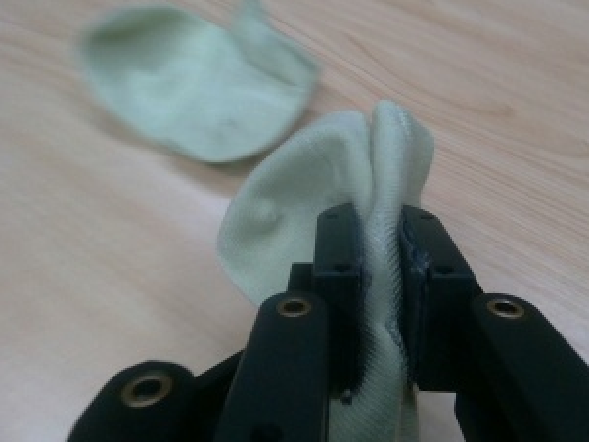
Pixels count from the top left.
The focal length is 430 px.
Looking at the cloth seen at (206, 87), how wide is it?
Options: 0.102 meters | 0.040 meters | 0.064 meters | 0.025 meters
0.102 meters

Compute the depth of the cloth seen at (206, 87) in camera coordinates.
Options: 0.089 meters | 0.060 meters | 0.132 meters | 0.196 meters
0.196 meters

